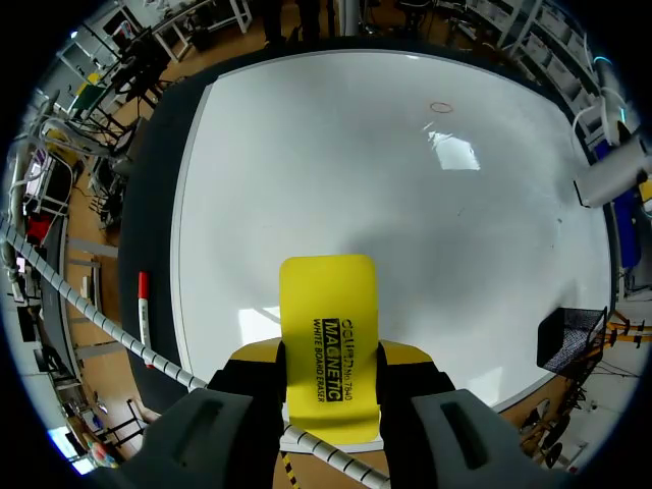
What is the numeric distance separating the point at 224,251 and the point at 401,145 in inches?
9.03

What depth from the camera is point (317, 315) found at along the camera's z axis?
9.6cm

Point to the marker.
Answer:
(144, 307)

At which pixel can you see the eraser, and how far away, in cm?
(328, 347), 9.3 cm

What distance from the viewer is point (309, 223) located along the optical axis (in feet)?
0.685

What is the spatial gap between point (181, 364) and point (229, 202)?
216 millimetres

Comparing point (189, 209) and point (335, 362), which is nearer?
point (335, 362)

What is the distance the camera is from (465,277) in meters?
0.191

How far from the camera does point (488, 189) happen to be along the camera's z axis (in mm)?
202

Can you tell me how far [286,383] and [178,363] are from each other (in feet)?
0.747

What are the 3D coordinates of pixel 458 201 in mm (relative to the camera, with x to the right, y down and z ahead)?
(140, -53, 202)

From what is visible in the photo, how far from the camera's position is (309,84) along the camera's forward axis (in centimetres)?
23.8

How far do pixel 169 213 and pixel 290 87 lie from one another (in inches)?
9.66

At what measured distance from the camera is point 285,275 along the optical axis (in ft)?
0.332

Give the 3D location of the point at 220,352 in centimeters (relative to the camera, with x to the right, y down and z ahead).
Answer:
(-12.3, 11.5, 19.6)

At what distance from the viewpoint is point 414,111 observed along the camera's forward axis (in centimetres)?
22.2

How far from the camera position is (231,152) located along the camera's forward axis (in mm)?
229

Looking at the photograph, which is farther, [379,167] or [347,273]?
[379,167]

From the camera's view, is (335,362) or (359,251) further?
(359,251)
